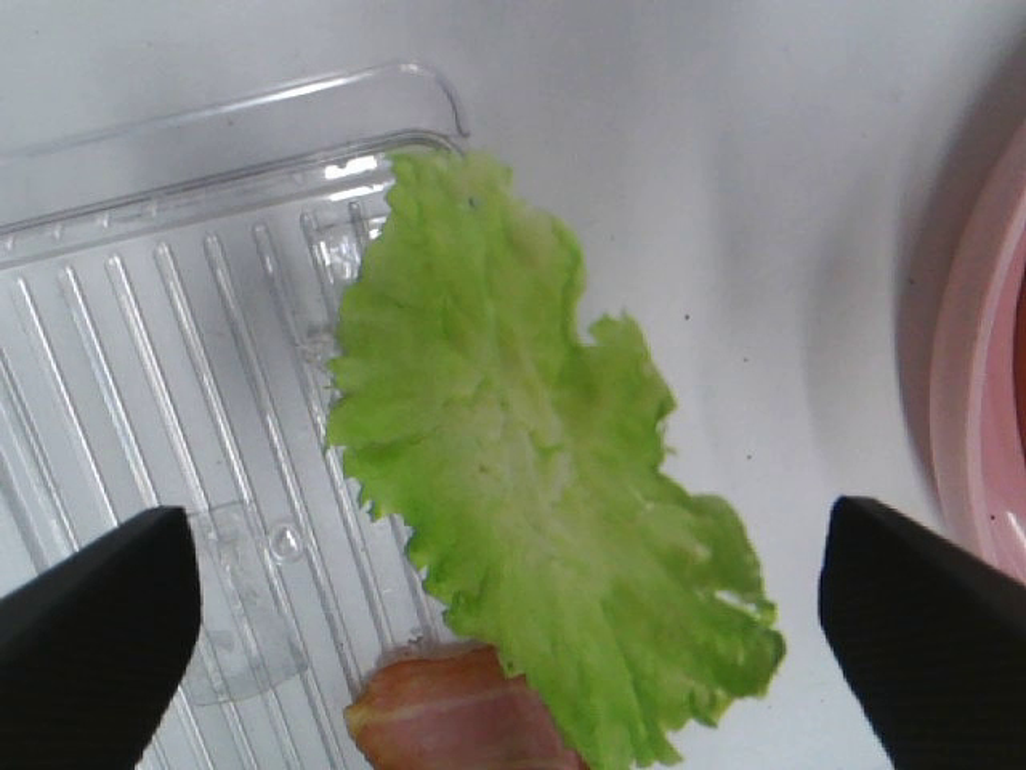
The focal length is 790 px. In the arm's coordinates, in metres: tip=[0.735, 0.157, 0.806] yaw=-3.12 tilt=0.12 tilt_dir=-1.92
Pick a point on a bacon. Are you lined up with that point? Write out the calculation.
Bacon: pixel (428, 713)
Going straight down, the gripper lands at: (500, 482)
Offset right in the picture ≈ -0.016 m
Offset up in the picture ≈ -0.080 m
Picture right, in the arm's axes = (cos(yaw), sin(yaw)) = (cos(-3.12), sin(-3.12)) = (-1.000, -0.022)
Picture up, in the arm's axes = (-sin(yaw), cos(yaw)) = (0.022, -1.000)
Move = offset right × picture right + offset up × picture up = -0.016 × (-1.000, -0.022) + (-0.080) × (0.022, -1.000) = (0.014, 0.080) m
New position = tip + move = (0.735, 0.157) + (0.014, 0.080) = (0.749, 0.237) m
Distance to move = √(0.014² + 0.080²) = 0.081 m
Lined up (within 0.02 m)? 0.081 ≥ 0.02, so no
